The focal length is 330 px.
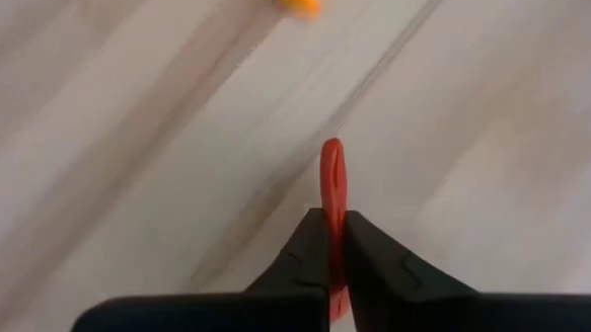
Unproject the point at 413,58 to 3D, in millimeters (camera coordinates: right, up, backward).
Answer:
(48, 44, -133)

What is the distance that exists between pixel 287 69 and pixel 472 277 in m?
0.11

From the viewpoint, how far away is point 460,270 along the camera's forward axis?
4.89 inches

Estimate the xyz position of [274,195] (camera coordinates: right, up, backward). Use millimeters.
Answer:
(-8, -11, -123)

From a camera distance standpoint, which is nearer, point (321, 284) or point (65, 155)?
point (321, 284)

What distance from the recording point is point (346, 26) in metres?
0.13

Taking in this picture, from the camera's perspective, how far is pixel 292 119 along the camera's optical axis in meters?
0.13

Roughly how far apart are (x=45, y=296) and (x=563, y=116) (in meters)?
0.21

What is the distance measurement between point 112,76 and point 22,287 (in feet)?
0.26

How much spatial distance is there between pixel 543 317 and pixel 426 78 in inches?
4.51

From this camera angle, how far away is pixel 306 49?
0.430ft

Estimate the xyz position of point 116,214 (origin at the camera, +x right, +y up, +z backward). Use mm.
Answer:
(-64, -17, -119)

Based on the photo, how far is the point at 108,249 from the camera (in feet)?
0.39

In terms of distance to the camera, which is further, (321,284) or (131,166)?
(131,166)

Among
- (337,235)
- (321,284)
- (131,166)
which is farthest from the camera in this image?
(131,166)

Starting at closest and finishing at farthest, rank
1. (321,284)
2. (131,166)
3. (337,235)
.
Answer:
(321,284) < (337,235) < (131,166)

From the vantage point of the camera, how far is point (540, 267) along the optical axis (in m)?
0.13

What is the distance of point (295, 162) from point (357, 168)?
0.95 inches

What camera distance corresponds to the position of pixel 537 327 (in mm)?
35

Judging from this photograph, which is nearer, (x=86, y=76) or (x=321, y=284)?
(x=321, y=284)

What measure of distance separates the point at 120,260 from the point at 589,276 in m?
0.18

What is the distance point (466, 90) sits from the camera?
0.13 m

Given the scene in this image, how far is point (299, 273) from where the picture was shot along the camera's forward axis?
6.5cm
